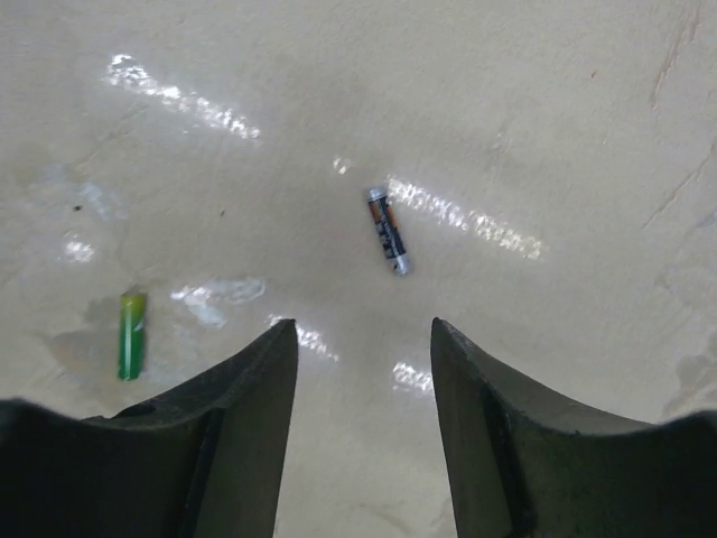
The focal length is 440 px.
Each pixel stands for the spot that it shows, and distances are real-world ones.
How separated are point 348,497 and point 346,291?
0.115 metres

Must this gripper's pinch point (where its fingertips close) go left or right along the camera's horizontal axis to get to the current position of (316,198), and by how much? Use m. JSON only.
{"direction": "left", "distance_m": 0.023}

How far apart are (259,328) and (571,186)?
0.553ft

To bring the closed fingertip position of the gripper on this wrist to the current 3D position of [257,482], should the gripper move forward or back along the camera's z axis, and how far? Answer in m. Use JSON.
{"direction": "back", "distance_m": 0.056}

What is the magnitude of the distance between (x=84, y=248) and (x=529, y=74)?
227 mm

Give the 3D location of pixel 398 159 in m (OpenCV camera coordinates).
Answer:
(0.014, -0.055, 0.208)

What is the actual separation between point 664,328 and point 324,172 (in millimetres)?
192

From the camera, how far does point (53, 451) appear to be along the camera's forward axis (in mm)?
38

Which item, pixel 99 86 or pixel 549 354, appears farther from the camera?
pixel 549 354

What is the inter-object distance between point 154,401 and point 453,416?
6.6cm

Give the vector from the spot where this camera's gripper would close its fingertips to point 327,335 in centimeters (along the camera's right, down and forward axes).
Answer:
(-1.9, 1.2, 7.3)

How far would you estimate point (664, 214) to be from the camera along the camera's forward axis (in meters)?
0.215

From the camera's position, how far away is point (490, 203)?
8.37 inches

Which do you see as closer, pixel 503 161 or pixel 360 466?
pixel 503 161

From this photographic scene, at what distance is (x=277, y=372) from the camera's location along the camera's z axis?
0.370ft

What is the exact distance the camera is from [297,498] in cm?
24.0

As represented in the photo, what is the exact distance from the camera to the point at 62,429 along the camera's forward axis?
0.129ft

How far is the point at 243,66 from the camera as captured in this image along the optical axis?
0.198m

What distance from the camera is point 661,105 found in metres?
0.206

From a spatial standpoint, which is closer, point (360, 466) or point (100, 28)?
point (100, 28)

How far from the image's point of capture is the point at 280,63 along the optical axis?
0.198 meters

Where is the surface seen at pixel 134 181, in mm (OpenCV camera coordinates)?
(-110, -45, 207)

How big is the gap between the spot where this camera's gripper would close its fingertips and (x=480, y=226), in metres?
0.096

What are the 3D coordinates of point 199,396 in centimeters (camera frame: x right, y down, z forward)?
(-3.1, 2.3, 8.2)

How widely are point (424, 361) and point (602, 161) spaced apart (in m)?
0.130
